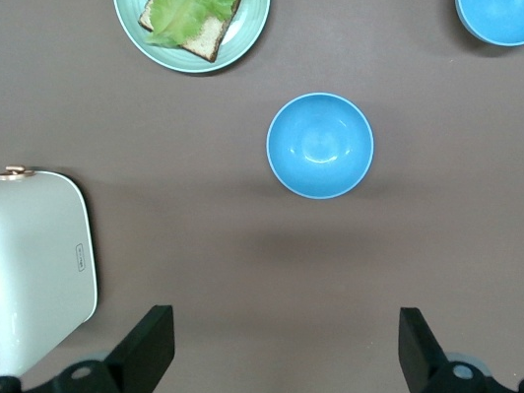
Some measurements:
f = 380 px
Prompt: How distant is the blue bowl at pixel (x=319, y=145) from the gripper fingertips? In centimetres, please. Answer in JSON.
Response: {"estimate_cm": 38}

